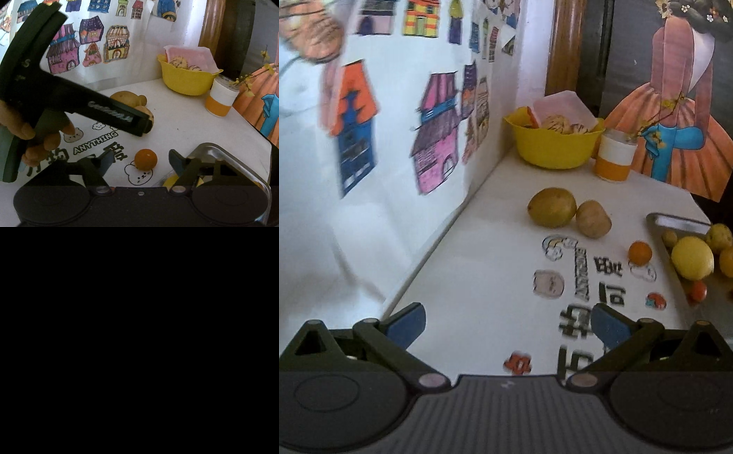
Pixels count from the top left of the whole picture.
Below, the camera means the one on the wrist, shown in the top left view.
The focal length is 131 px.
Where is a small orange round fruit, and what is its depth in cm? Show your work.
Location: (145, 159)
Edge pixels: (136, 168), (153, 151)
Apparent span = sqrt((153 - 136)^2 + (168 - 151)^2) = 24 px
Actual span ≈ 3.5 cm
Depth = focal length * actual span / apparent span = 131 * 3.5 / 24 = 19.1 cm
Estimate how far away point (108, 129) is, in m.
0.24
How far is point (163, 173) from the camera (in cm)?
18.6
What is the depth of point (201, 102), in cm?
38.7
